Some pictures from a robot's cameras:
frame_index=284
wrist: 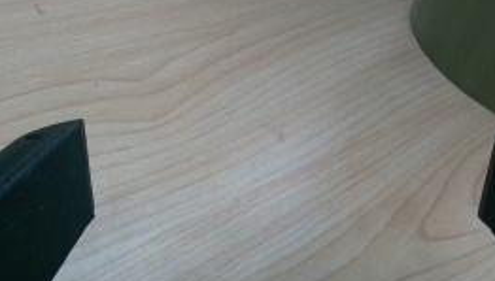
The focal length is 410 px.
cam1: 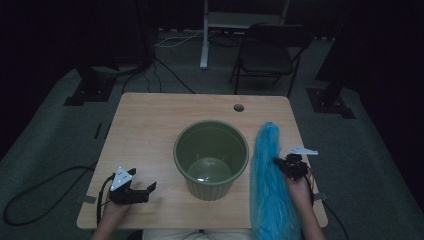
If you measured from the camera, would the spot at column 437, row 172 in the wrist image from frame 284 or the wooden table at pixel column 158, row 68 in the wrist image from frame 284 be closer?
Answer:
spot at column 437, row 172 in the wrist image from frame 284
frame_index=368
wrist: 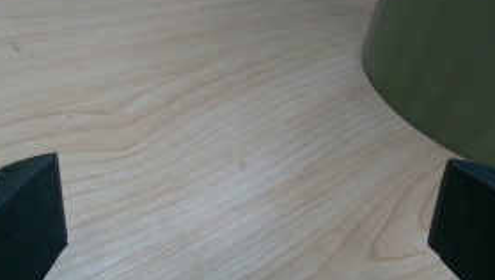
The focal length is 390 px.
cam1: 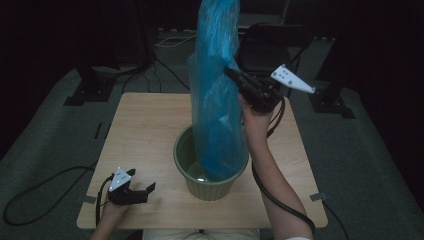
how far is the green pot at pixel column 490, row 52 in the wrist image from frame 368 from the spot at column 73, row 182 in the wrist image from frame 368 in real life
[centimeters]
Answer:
17.9
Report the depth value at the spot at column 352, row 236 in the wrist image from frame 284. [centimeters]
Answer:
13.9
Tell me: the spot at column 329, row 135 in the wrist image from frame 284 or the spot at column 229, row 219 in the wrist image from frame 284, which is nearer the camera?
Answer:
spot at column 229, row 219 in the wrist image from frame 284
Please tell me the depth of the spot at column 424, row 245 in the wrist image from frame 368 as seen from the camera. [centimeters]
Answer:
15.3
